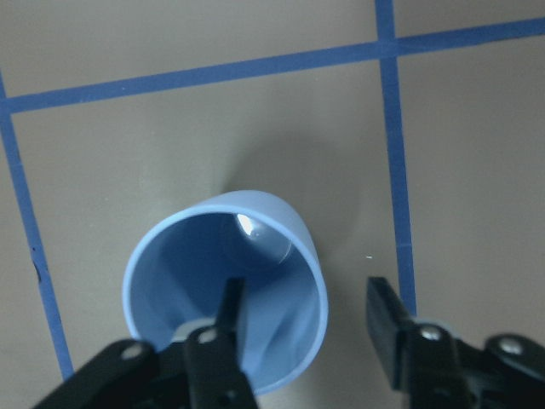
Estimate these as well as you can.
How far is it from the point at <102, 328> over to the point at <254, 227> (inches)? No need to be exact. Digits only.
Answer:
5
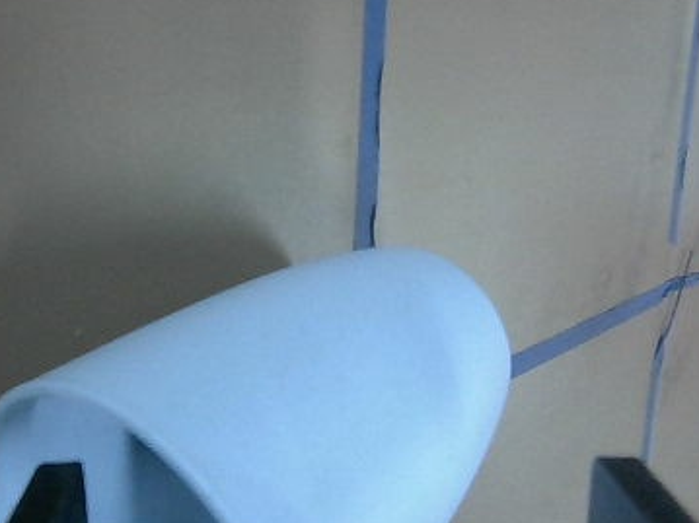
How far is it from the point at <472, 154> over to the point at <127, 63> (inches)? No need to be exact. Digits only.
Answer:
6
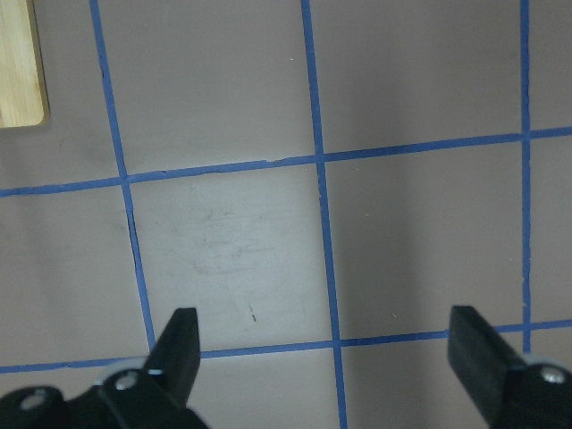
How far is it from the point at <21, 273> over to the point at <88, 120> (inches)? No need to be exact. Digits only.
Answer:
9
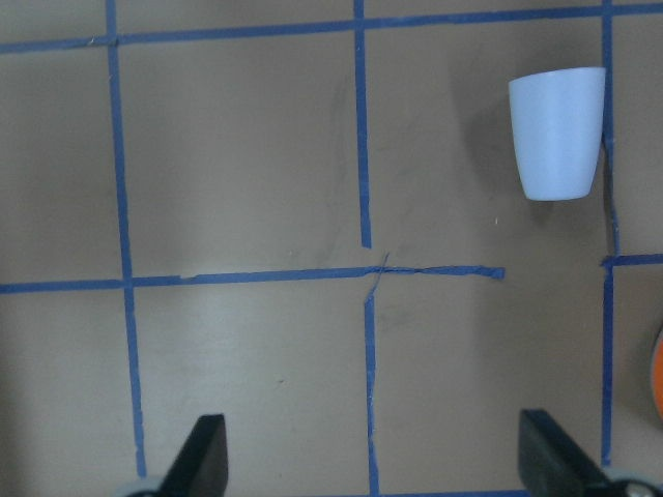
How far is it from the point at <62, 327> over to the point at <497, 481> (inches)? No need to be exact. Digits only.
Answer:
19
